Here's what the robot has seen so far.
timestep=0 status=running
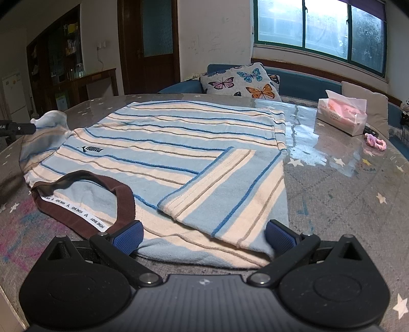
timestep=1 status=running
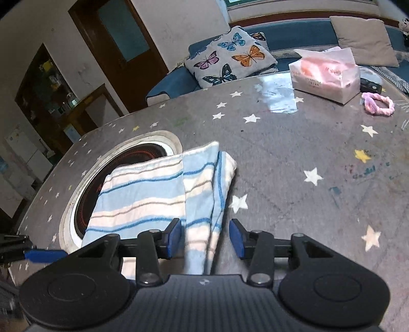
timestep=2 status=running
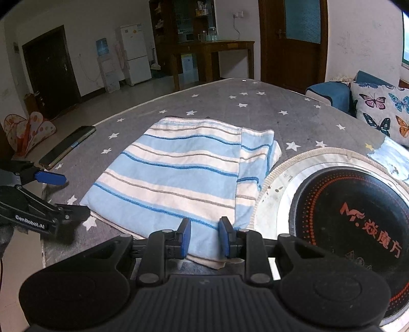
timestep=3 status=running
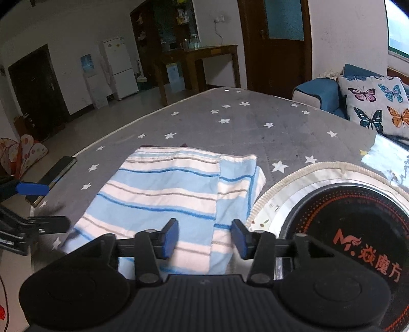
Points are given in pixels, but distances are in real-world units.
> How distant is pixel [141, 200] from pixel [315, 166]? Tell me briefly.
25.8 cm
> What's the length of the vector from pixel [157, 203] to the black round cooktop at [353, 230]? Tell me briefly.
About 23.9 cm, straight-line.
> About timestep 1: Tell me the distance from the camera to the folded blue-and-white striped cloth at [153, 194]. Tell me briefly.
21.5 cm.
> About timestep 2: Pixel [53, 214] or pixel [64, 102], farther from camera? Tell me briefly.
Probably pixel [64, 102].
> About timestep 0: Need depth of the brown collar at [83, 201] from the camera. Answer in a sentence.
Its depth is about 18.3 cm.
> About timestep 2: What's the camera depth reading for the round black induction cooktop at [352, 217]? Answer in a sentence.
The depth is 17.7 cm.
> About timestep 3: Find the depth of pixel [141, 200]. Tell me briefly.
Roughly 22.9 cm.
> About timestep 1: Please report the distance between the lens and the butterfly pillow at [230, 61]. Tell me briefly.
About 121.3 cm.
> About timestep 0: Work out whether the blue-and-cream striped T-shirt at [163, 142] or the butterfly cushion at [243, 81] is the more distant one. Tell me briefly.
Probably the butterfly cushion.
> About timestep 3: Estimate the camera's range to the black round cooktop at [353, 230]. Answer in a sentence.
It's 16.9 cm away.
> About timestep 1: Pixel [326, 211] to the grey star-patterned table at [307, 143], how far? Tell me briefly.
Around 10.3 cm.
